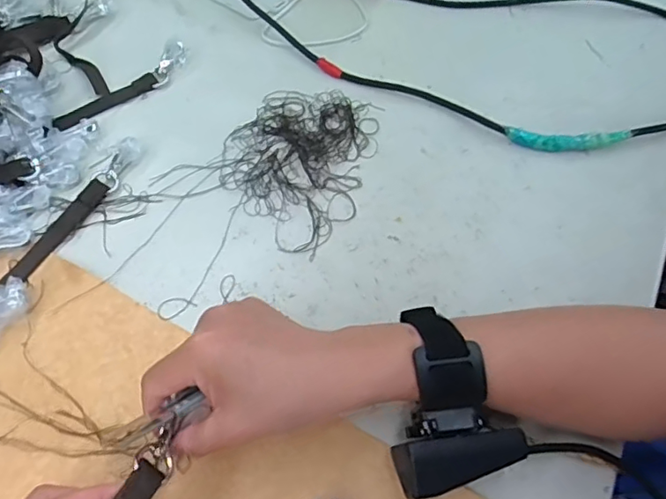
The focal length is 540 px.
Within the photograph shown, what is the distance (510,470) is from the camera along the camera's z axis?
0.34 m

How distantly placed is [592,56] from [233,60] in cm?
34.4

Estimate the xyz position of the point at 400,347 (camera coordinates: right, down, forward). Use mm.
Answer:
(35, 53, 305)

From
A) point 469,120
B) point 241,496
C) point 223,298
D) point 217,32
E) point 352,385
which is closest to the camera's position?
point 352,385

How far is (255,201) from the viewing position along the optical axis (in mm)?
436

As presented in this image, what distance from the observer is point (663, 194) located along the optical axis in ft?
1.50

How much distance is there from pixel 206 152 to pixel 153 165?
0.05m

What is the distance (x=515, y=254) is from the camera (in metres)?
0.43

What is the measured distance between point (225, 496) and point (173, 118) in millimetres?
321

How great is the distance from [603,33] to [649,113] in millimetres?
102

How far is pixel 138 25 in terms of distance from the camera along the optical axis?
541 mm

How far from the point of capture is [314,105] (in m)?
0.49

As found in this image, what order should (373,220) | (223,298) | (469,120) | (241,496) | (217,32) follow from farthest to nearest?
(217,32) → (469,120) → (373,220) → (223,298) → (241,496)

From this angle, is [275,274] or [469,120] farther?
[469,120]

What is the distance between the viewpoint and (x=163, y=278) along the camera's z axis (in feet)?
1.30

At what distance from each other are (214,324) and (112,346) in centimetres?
11.3

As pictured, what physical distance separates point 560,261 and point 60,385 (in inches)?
14.46

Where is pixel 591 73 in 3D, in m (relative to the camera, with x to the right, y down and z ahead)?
(0.240, -0.167, 0.532)

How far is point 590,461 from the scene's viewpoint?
345mm

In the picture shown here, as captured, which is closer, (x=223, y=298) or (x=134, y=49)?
(x=223, y=298)

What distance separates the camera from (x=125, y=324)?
0.38 m

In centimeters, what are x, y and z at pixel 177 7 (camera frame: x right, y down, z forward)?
(-16.7, -25.9, 55.4)

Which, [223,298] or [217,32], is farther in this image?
[217,32]
